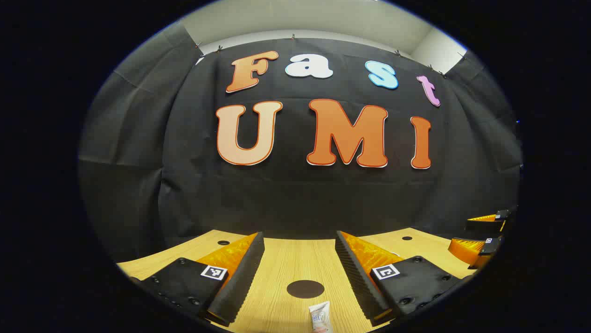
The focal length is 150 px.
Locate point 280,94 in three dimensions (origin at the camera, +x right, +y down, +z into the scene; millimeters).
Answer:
(-73, -390, 631)

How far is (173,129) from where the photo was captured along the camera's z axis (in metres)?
0.545

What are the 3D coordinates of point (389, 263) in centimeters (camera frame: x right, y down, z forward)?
(6.2, 7.2, 6.4)

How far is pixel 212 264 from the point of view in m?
0.067

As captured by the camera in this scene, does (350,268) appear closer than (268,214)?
Yes

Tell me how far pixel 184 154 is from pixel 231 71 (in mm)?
594

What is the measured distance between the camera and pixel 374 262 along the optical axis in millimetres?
71

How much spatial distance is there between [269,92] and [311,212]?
65.7 cm

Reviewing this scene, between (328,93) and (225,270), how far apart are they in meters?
0.763

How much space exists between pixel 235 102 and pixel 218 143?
0.806ft

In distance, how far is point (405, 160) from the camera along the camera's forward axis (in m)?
0.581

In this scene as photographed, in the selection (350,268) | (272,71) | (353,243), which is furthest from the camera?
(272,71)

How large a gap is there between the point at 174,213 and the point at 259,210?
1.608 feet

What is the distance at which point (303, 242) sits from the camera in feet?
1.738

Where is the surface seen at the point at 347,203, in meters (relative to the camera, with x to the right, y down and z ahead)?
(0.227, 0.182, 0.608)

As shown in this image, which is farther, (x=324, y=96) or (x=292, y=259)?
(x=324, y=96)

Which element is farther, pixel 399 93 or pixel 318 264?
pixel 399 93

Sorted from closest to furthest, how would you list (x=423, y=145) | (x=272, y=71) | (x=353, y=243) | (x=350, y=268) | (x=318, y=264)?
(x=350, y=268), (x=353, y=243), (x=318, y=264), (x=423, y=145), (x=272, y=71)

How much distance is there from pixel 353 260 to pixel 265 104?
2.324ft

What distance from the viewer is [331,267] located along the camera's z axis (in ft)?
1.068

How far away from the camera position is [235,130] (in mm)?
634

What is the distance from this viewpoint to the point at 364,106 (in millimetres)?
619

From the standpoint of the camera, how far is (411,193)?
57.4 centimetres
